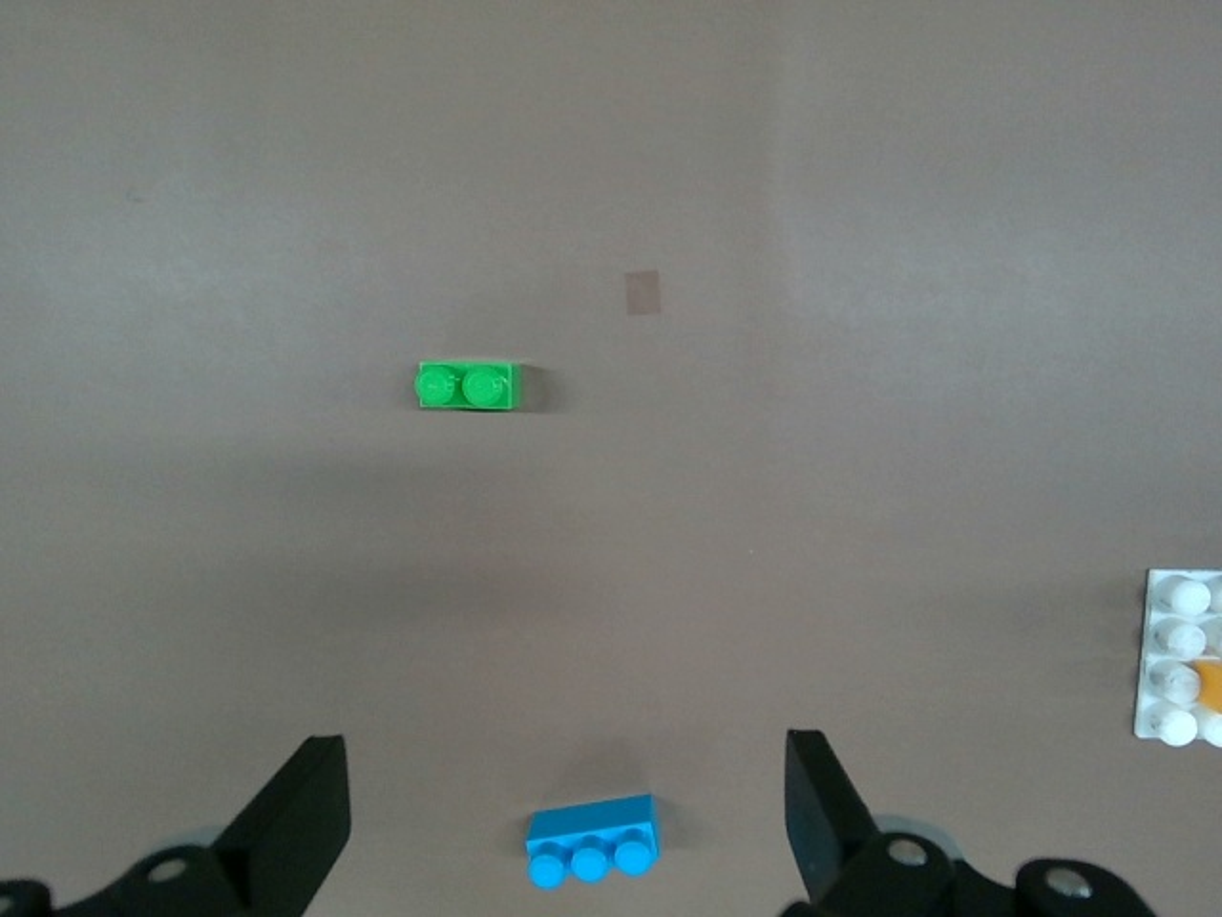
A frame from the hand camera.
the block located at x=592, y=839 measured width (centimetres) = 5
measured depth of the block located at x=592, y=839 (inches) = 21
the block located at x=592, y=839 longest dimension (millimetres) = 96
